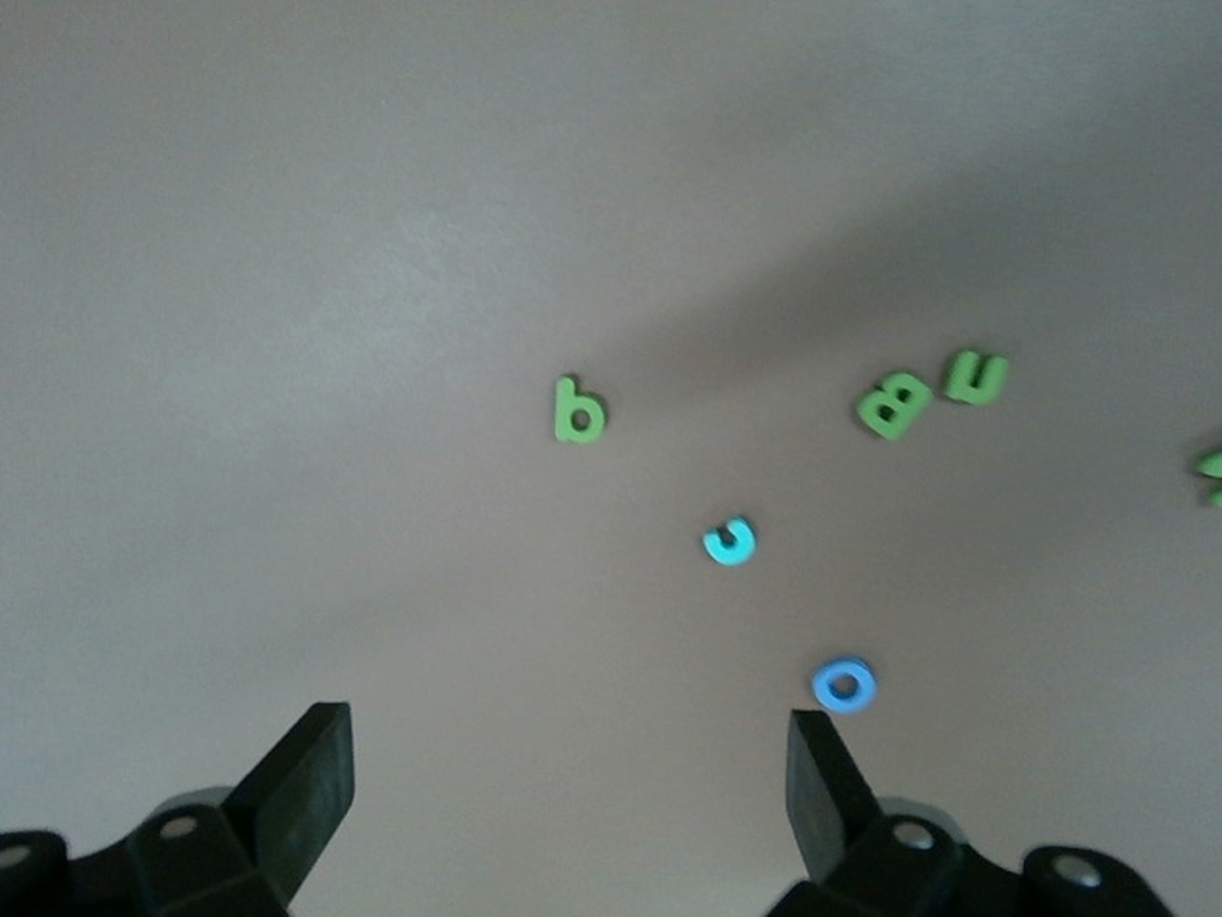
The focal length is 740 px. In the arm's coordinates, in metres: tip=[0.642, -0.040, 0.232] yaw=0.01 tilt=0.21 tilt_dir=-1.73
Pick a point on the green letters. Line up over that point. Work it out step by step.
Green letters: at (579, 411)
Where the gripper would land: (612, 454)
Error right in the picture ≈ -0.016 m
Error up in the picture ≈ 0.023 m
Picture right, in the arm's axes = (cos(yaw), sin(yaw)) = (cos(0.01), sin(0.01)) = (1.000, 0.010)
Picture up, in the arm's axes = (-sin(yaw), cos(yaw)) = (-0.010, 1.000)
Move = error right × picture right + error up × picture up = -0.016 × (1.000, 0.010) + 0.023 × (-0.010, 1.000) = (-0.016, 0.023) m
Target = tip + move = (0.642, -0.040) + (-0.016, 0.023) = (0.626, -0.017) m
Length of the move = √((-0.016)² + 0.023²) = 0.028 m
Lined up before moving (within 0.02 m)? 0.028 ≥ 0.02, so no
